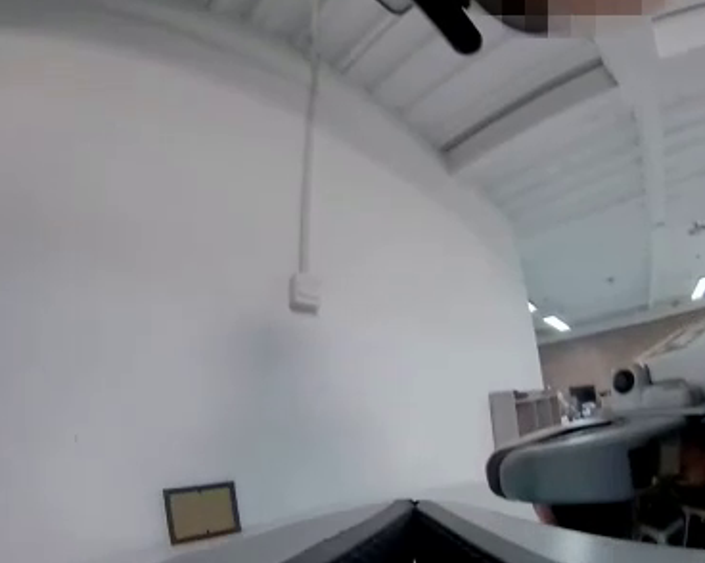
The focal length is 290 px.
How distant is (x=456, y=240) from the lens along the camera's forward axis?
1.75 m

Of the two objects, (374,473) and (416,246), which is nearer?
(374,473)

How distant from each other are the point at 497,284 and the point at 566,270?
2509 millimetres

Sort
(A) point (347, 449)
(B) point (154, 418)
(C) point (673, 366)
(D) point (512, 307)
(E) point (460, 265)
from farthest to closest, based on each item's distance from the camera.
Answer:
(D) point (512, 307) → (E) point (460, 265) → (A) point (347, 449) → (B) point (154, 418) → (C) point (673, 366)

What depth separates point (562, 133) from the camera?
5.702 ft

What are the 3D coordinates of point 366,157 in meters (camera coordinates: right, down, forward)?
(0.058, -0.616, 1.455)

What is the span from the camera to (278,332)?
31.72 inches

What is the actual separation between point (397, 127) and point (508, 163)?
96.1cm

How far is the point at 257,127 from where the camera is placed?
1.08m

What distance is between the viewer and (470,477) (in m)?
1.00

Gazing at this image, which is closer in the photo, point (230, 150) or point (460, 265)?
point (230, 150)

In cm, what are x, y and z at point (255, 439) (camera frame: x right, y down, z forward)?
(-25.2, 37.1, 63.4)

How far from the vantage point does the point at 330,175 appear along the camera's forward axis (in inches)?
48.35

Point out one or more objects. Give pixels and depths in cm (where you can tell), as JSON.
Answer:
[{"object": "white wall", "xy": [89, 315]}, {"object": "small white box", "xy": [301, 292], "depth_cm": 85.7}, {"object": "small brown-framed panel", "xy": [202, 514], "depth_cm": 47.3}]

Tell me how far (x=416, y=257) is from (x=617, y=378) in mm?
1265

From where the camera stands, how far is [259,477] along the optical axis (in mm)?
588

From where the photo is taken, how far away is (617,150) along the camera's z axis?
5.637 feet

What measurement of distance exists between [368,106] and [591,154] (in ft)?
5.68
